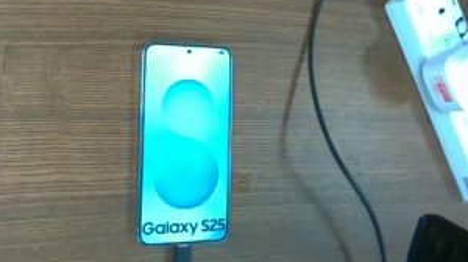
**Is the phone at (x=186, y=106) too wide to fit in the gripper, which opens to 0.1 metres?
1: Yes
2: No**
2

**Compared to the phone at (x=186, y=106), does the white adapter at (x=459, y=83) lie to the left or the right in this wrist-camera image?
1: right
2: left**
1

